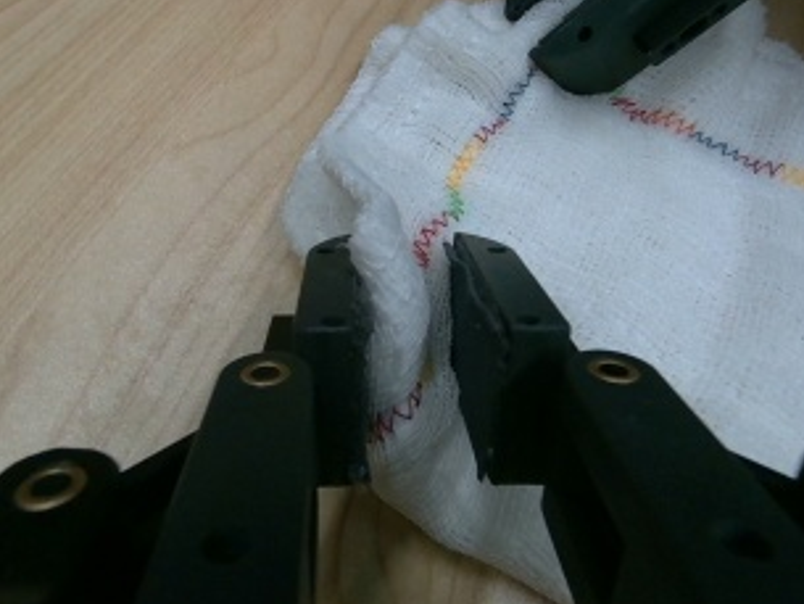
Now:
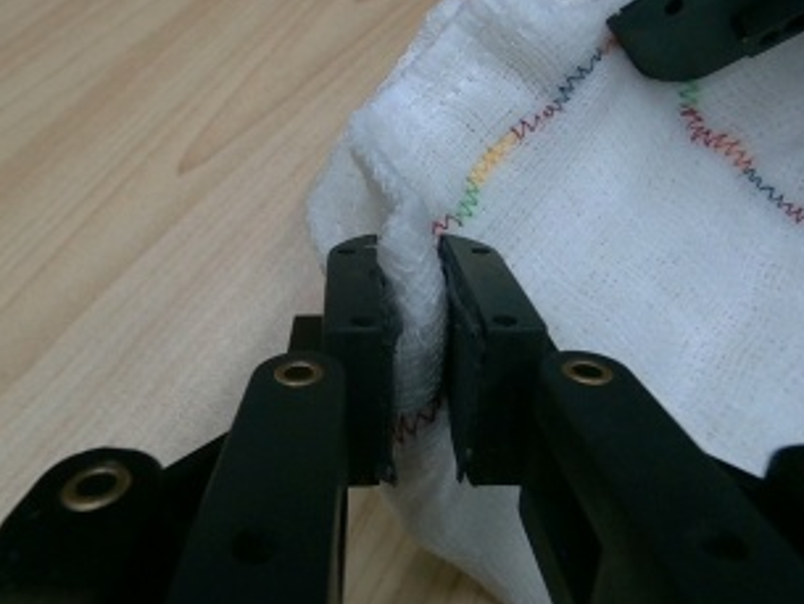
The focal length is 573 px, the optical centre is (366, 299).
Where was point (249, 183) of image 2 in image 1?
[15, 58]
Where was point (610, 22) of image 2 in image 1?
moved
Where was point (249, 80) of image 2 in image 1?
out of view
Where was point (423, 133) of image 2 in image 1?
moved
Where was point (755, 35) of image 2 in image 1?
moved
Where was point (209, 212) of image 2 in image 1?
out of view
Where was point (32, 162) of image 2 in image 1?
out of view
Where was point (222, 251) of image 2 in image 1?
out of view
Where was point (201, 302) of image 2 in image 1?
out of view
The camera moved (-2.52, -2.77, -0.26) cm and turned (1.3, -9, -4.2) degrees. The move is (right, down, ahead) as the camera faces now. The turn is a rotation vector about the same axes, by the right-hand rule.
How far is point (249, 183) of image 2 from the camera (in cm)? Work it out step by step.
Match in image 1: (15, 58)
Lens distortion: small
Corrected for the turn = (15, 58) rotated by (-1.3, 9, 4.2) degrees = (147, 71)
Disparity in y = 71 - 183 = -112 px
Pixels from centre = 71 - 299 = -228 px
Depth = (focal length * move down - pixels from centre * move ahead) / disparity = (573 * (-2.77) - (-228) * (-0.26)) / (-112) = (-1587.21 - 59.28) / (-112) = -1646.49 / (-112) = 14.7 cm
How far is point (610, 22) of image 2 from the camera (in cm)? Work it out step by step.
Match in image 1: it moved, so can't triangulate
Estimated depth ≈ 10.2 cm
